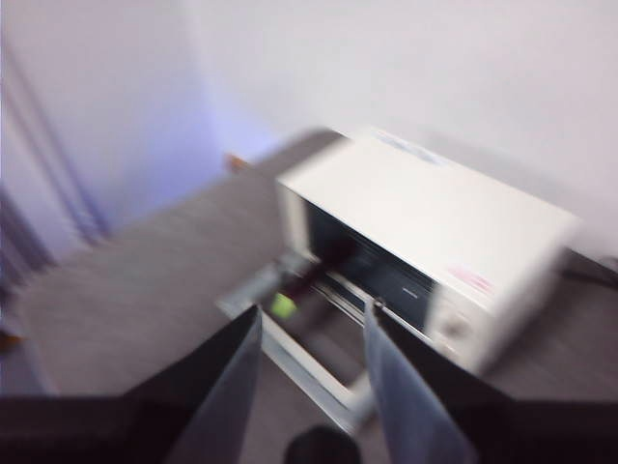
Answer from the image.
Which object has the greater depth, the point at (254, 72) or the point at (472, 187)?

the point at (254, 72)

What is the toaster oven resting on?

The toaster oven is resting on a flat grey-brown surface.

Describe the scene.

A white toaster oven with its door folded down sits on a grey-brown surface, with a dark object that has a bright green part at its opening. Pale walls or panels stand behind it, with a bluish tint on the left. Two gripper fingers reach in from the bottom of the view.

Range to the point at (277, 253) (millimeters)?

about 828 mm

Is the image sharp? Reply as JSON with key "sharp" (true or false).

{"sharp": false}

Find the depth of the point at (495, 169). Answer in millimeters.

about 793 mm

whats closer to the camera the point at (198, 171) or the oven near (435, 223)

the oven near (435, 223)

